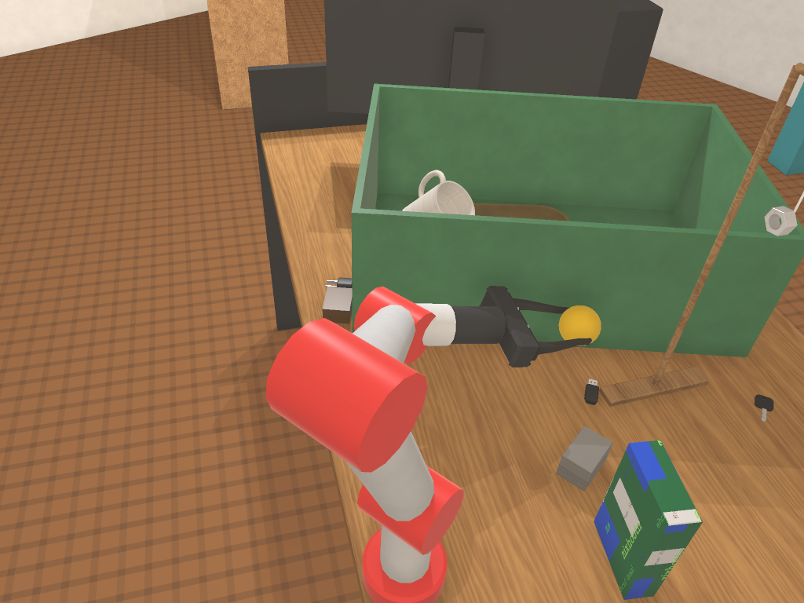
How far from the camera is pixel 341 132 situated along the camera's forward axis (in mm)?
1483

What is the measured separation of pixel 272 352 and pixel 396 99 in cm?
87.4

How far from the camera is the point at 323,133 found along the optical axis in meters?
1.474

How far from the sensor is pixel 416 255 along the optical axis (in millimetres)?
906

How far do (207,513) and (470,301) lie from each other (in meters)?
0.846

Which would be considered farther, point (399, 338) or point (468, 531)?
point (468, 531)

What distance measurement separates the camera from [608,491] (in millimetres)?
743

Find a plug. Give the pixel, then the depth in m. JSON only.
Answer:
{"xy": [591, 392], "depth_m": 0.931}

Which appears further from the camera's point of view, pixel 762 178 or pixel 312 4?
pixel 312 4

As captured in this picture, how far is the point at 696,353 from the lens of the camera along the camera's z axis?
1008 millimetres

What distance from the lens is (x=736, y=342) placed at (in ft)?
3.246

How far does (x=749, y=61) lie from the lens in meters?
3.176

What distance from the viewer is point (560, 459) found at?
818mm

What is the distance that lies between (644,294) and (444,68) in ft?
2.000

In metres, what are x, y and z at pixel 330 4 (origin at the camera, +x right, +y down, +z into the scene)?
(-0.130, -0.537, 1.200)

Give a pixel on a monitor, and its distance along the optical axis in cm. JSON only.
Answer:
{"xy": [465, 46], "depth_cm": 121.7}

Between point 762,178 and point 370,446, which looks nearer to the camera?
point 370,446

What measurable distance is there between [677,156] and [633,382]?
0.503 meters

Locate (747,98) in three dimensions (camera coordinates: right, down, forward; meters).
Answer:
(1.655, -0.971, 3.179)
